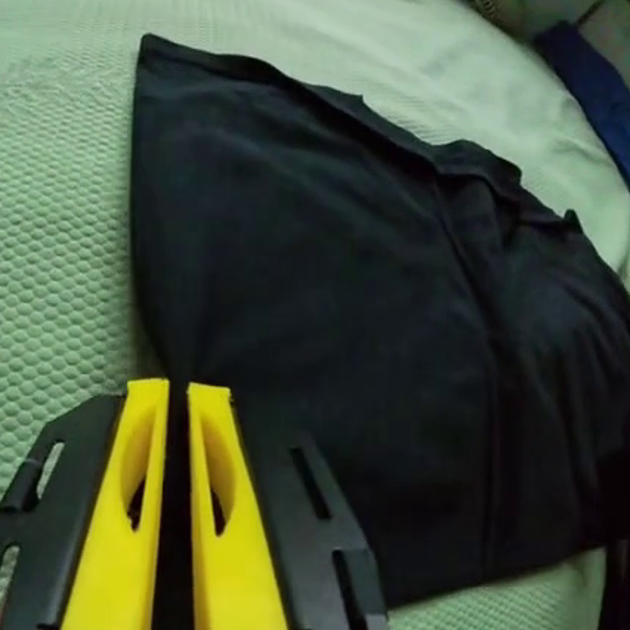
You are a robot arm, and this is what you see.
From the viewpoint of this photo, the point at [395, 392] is 25 centimetres away.
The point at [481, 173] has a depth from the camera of 40 centimetres.
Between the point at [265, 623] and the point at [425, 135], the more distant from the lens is the point at [425, 135].
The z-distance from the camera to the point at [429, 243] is 33 centimetres.
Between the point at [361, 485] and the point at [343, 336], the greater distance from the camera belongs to the point at [343, 336].
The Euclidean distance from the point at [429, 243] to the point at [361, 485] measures 20 centimetres.
